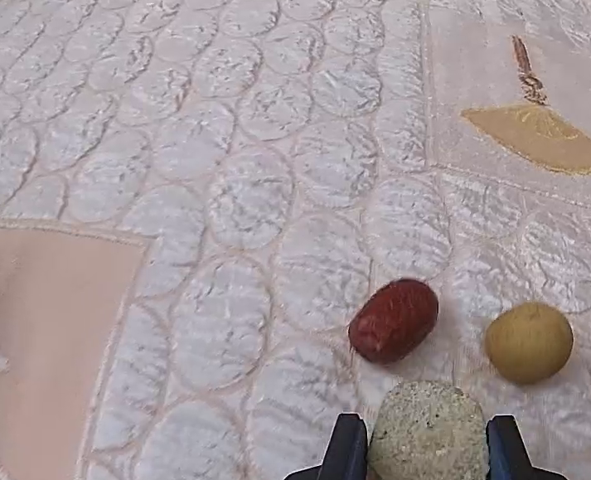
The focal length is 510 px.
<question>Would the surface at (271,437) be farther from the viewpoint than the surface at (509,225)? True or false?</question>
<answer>False.</answer>
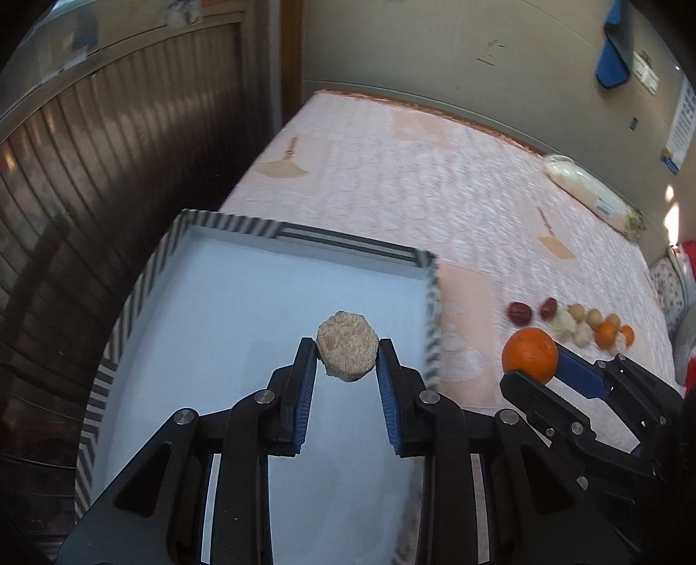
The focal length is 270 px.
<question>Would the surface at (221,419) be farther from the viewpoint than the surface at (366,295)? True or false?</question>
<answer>False.</answer>
